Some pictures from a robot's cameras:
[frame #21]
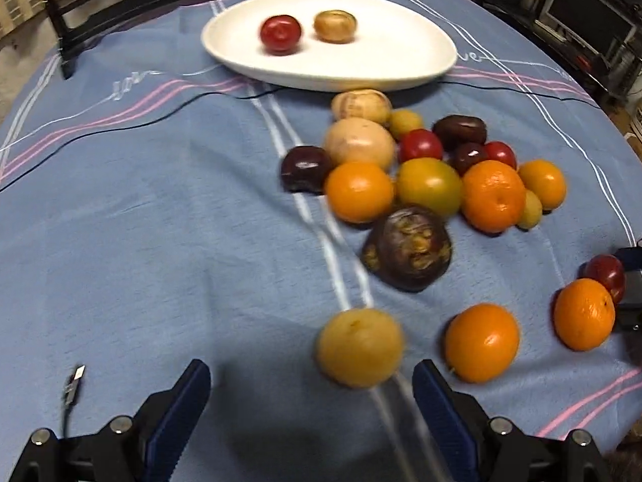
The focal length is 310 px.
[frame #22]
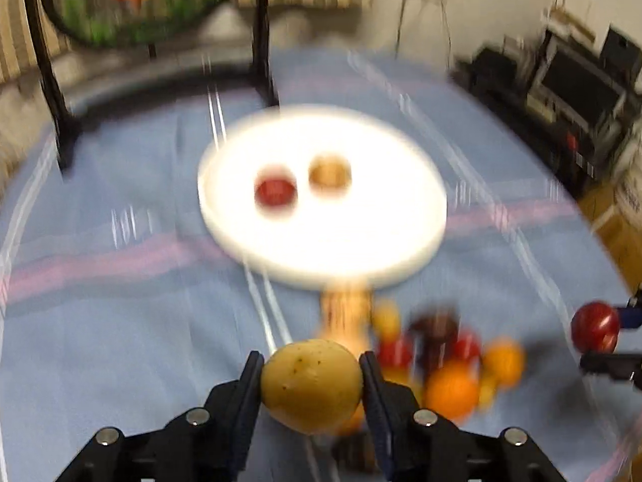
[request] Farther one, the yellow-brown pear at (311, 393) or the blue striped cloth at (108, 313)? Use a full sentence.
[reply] Comparing the blue striped cloth at (108, 313) and the yellow-brown pear at (311, 393), the more distant object is the blue striped cloth.
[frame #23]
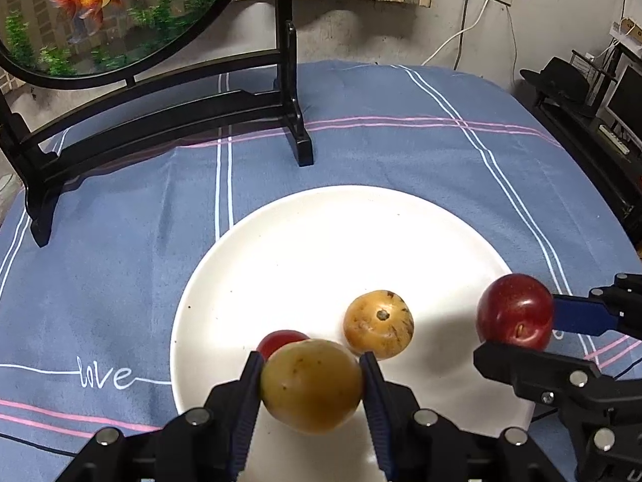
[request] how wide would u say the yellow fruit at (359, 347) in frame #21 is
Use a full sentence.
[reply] Side to side, the width of the yellow fruit at (359, 347) in frame #21 is about 3.8cm.
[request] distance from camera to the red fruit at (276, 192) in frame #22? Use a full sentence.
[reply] Measured from the camera, the red fruit at (276, 192) in frame #22 is 27.6cm away.
